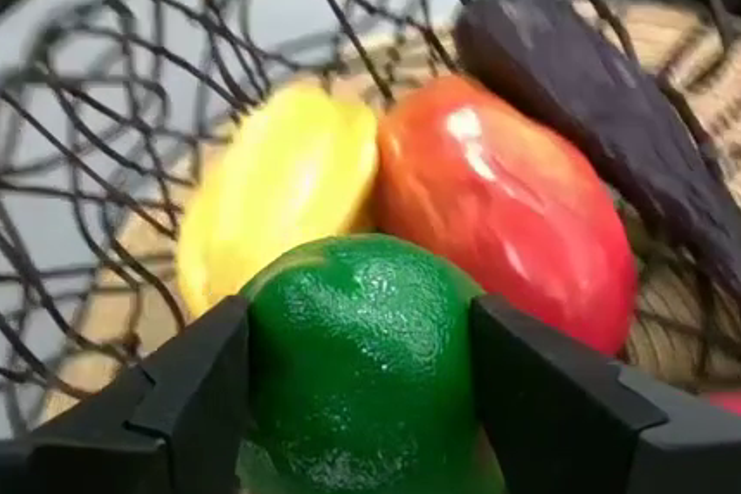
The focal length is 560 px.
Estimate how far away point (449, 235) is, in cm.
15.6
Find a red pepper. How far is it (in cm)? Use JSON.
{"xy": [493, 196], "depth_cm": 15.4}
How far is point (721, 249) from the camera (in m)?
0.15
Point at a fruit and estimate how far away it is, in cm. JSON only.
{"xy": [285, 189], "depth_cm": 17.6}
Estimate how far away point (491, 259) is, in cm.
14.7
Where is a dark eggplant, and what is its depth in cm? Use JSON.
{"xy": [539, 57], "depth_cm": 17.3}
